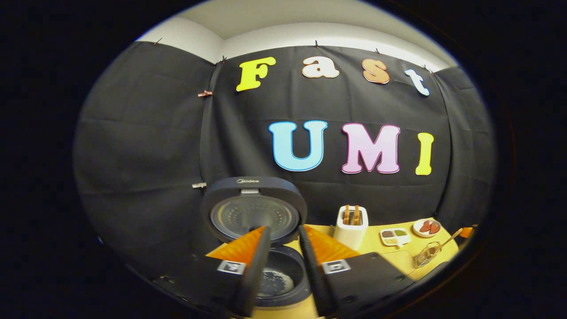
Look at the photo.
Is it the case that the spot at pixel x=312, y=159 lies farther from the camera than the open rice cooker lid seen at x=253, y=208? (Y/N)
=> Y
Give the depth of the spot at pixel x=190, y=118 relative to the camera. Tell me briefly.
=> The camera is separated from the spot at pixel x=190, y=118 by 0.768m.
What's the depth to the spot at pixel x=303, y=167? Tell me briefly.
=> The estimated depth of the spot at pixel x=303, y=167 from the camera is 0.765m.
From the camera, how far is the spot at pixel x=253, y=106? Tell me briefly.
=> Along the camera's viewing axis, the spot at pixel x=253, y=106 is 0.836m out.
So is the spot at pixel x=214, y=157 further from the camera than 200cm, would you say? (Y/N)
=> N
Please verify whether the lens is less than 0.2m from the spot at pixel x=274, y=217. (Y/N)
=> N
